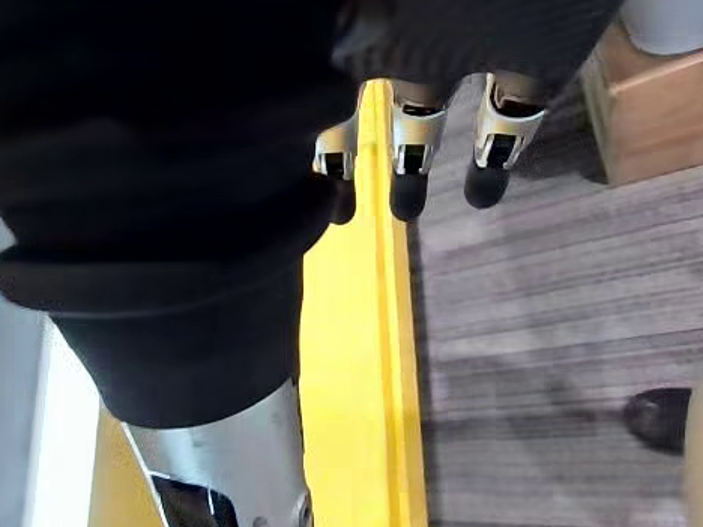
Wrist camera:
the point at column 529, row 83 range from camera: 10 cm
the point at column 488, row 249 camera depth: 65 cm
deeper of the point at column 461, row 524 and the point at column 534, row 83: the point at column 461, row 524
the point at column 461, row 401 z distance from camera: 60 cm
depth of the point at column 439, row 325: 64 cm
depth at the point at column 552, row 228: 62 cm
